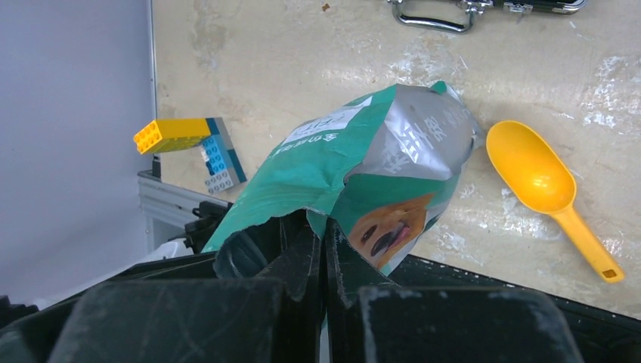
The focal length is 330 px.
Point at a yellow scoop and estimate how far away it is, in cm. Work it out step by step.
Location: (533, 170)
Endpoints: (496, 124), (619, 281)
Apparent size = √((619 − 496)² + (281 − 124)²) = 199 px
Actual size ≈ 23.2 cm
Distance = focal length × actual size / apparent size = 330 × 23.2 / 199 = 38.5 cm
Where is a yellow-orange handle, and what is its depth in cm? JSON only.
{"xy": [568, 218], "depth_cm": 36.7}
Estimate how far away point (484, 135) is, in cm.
41.8
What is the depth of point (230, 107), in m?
0.59
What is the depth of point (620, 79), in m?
0.35
